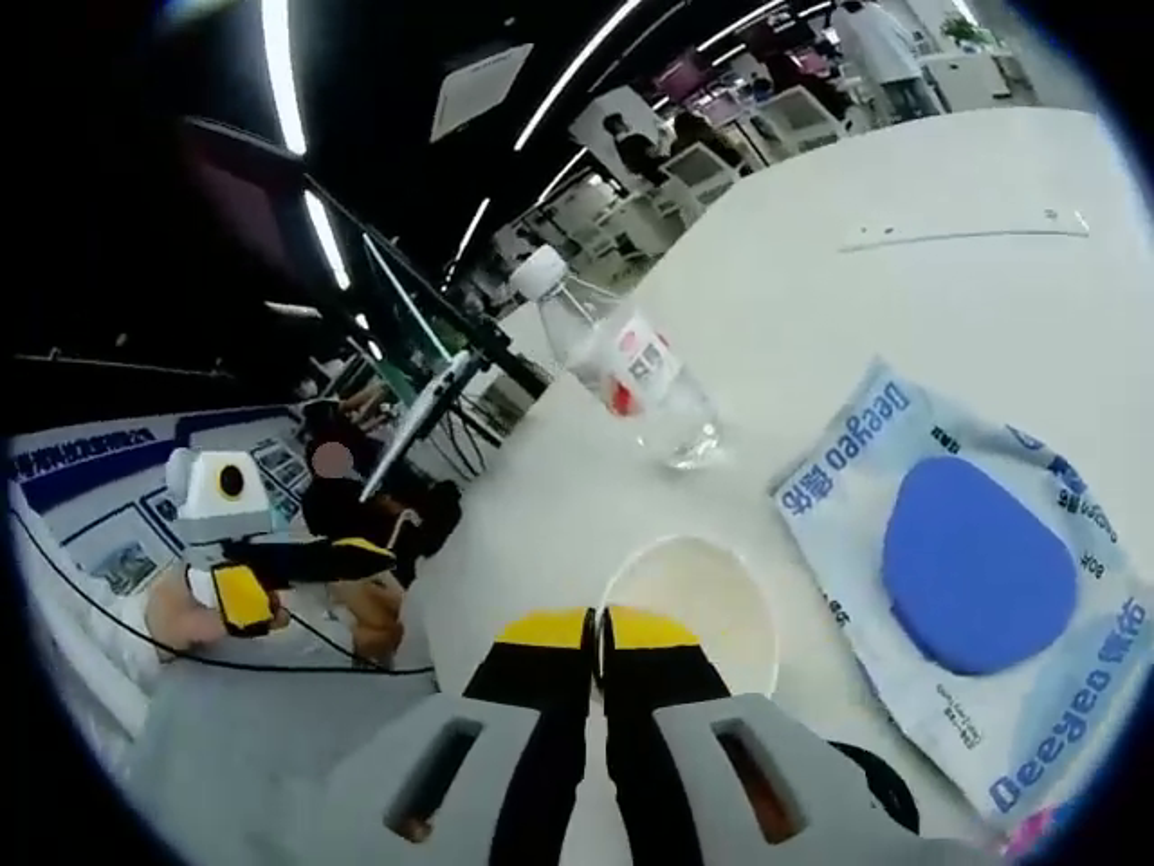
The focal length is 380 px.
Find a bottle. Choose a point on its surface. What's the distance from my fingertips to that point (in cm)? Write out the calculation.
Where the fingertips would meet: pixel (626, 596), depth ~ 12.8 cm
Bottle: pixel (603, 341), depth ~ 21.1 cm
Ahead = object depth - fingertip depth = 21.1 - 12.8 = 8.3 cm
Right of the fingertips ~ -0.7 cm
Down from the fingertips ~ -11.1 cm
Total distance = sqrt(ahead**2 + right**2 + down**2) = sqrt(8.3**2 + (-0.7)**2 + (-11.1)**2) = 13.9 cm
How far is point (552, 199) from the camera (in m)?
4.72
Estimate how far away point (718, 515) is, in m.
0.22
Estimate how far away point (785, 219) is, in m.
0.44
